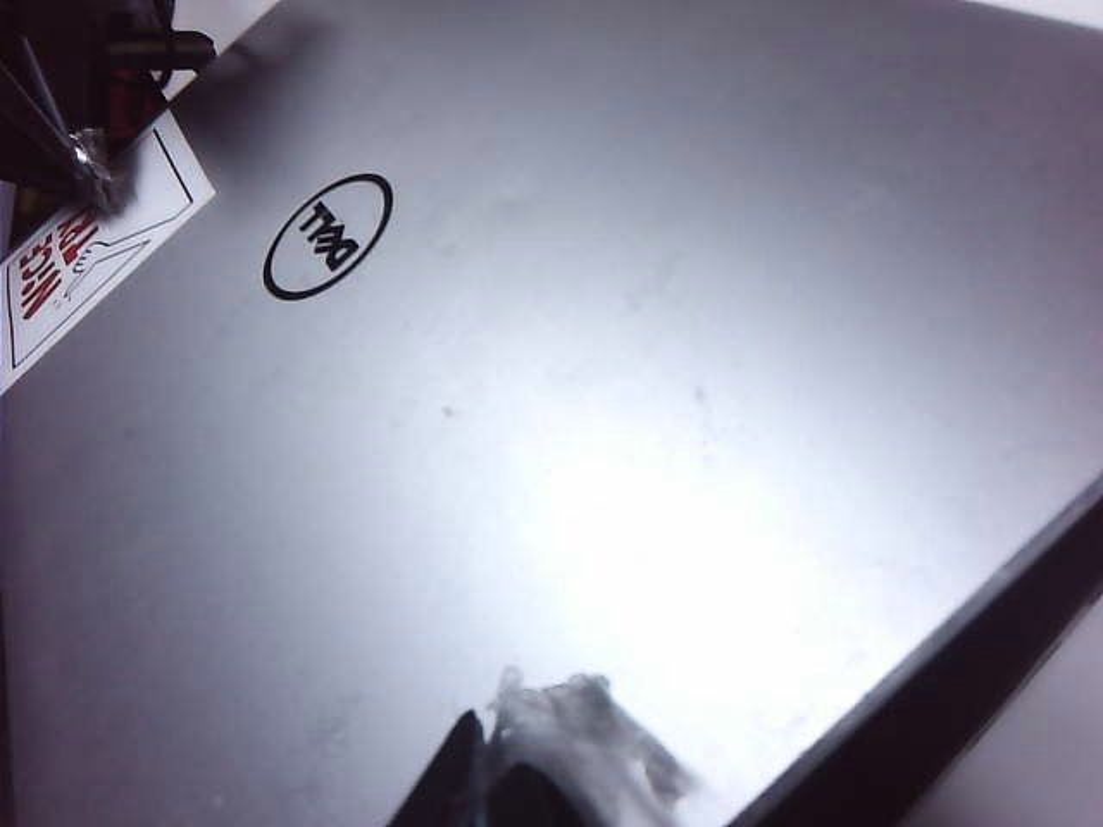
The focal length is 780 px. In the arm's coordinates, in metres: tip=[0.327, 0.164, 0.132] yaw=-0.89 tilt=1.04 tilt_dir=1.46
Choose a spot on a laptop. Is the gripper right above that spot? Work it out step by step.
Laptop: at (641, 343)
Going straight down, the gripper lands at: (672, 681)
Gap right in the image: about -0.023 m
Gap up in the image: about 0.056 m
Image right, in the arm's axes = (cos(yaw), sin(yaw)) = (cos(-0.89), sin(-0.89)) = (0.629, -0.777)
Image up, in the arm's axes = (-sin(yaw), cos(yaw)) = (0.777, 0.629)
Move = gap right * image right + gap up * image up = -0.023 * (0.629, -0.777) + 0.056 * (0.777, 0.629) = (0.029, 0.053) m
New position = tip + move = (0.327, 0.164) + (0.029, 0.053) = (0.356, 0.217) m
Distance to move = sqrt(0.029^2 + 0.053^2) = 0.060 m
Lined up (within 0.02 m)? 0.060 >= 0.02, so no
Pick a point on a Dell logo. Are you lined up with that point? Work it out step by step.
Dell logo: at (338, 223)
Going straight down, the gripper lands at: (672, 681)
Gap right in the image: about -0.123 m
Gap up in the image: about 0.102 m
Image right, in the arm's axes = (cos(yaw), sin(yaw)) = (cos(-0.89), sin(-0.89)) = (0.629, -0.777)
Image up, in the arm's axes = (-sin(yaw), cos(yaw)) = (0.777, 0.629)
Move = gap right * image right + gap up * image up = -0.123 * (0.629, -0.777) + 0.102 * (0.777, 0.629) = (0.002, 0.160) m
New position = tip + move = (0.327, 0.164) + (0.002, 0.160) = (0.329, 0.324) m
Distance to move = sqrt(0.002^2 + 0.160^2) = 0.160 m
Lined up (within 0.02 m)? 0.160 >= 0.02, so no
